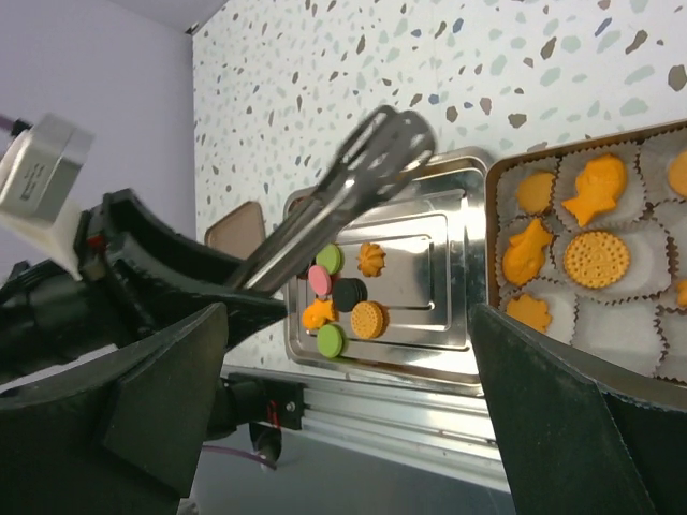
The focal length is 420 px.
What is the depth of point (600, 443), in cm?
7.1
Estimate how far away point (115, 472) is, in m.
0.080
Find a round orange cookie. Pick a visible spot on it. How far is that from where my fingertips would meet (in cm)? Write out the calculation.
Where the fingertips would meet: pixel (348, 314), depth: about 14.9 cm
Round orange cookie: pixel (597, 256), depth: about 34.6 cm
Forward = object depth - fingertip depth = 34.6 - 14.9 = 19.7 cm
Right of the fingertips: about 20.4 cm
Down from the fingertips: about -2.4 cm
Straight-line distance = sqrt(forward^2 + right^2 + down^2) = sqrt(19.7^2 + 20.4^2 + (-2.4)^2) = 28.5 cm
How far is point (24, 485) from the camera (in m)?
0.062
